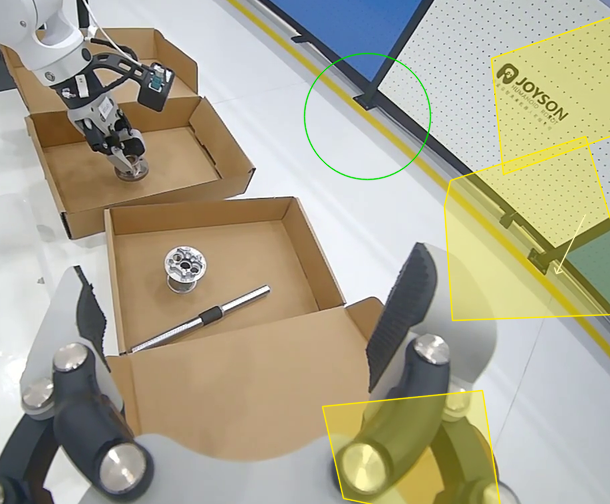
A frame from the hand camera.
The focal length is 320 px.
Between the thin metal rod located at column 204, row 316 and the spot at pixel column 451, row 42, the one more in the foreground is the thin metal rod located at column 204, row 316.
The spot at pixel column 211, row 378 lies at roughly 1.2 ft from the camera.
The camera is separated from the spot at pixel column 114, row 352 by 1.3 ft.
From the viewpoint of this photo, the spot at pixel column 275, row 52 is 5.6 ft away.
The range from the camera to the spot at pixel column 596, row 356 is 5.3 ft.
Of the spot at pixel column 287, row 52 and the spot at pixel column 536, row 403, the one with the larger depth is the spot at pixel column 287, row 52.
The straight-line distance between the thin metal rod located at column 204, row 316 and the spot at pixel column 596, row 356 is 6.2 ft.
